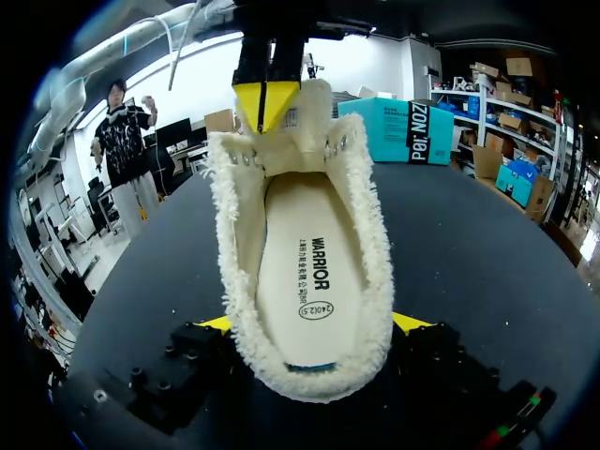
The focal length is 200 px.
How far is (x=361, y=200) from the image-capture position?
0.091 metres

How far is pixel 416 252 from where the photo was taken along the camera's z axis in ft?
0.506

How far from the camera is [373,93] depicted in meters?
2.478

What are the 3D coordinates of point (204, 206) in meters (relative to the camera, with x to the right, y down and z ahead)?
(-0.167, -0.050, 0.270)

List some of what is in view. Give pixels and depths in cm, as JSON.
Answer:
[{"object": "insole", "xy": [314, 281], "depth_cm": 10.7}, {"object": "tongue", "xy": [300, 117], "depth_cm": 13.2}]

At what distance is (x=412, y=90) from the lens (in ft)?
8.015

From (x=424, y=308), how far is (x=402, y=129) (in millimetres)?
379

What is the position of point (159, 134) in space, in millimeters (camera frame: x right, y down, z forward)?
(-2121, -1451, 1818)

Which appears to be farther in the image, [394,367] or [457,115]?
[457,115]

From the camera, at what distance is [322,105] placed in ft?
0.408

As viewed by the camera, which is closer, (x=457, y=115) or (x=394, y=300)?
(x=394, y=300)

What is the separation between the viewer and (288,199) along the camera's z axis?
0.507 ft

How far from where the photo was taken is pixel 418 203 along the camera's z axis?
22.7 centimetres

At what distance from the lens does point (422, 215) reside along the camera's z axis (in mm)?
204

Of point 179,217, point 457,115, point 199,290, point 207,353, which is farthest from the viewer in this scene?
point 457,115

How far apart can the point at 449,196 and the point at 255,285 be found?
296mm

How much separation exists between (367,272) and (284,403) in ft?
0.258

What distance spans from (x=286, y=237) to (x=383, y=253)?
7.1 cm
